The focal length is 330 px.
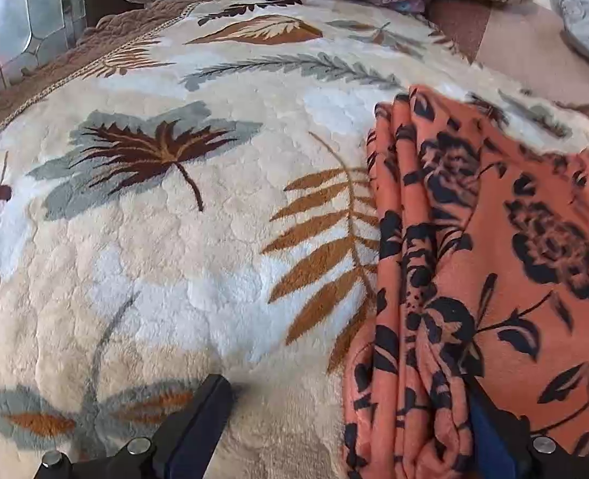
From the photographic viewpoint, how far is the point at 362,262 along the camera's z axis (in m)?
0.160

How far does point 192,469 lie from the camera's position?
0.232 feet

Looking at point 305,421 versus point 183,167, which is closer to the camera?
point 305,421

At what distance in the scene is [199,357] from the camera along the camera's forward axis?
12.1 centimetres

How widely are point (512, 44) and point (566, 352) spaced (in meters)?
0.607

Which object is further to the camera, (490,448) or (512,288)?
(512,288)

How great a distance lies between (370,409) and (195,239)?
110 millimetres

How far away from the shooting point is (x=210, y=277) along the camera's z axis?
14.4 centimetres

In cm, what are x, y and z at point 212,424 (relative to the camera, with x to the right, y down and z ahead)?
(-2.8, 5.7, 9.1)

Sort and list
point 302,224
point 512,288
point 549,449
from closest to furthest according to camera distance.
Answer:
point 549,449 < point 512,288 < point 302,224

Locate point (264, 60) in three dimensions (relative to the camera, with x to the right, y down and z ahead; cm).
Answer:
(-3.6, -18.7, 30.8)

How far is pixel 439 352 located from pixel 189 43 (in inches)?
16.01

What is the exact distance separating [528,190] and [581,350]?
3.84 inches

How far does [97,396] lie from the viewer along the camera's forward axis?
0.107 metres

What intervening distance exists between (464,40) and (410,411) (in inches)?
25.26

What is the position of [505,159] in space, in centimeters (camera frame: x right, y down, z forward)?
(12.8, -5.5, 17.1)

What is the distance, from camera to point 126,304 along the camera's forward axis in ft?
0.435

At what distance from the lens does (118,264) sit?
144mm

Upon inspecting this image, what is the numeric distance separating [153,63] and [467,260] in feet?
1.148

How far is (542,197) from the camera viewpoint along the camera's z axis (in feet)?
0.516

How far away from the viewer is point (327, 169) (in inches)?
8.05

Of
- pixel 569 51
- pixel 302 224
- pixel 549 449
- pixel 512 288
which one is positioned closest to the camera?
pixel 549 449
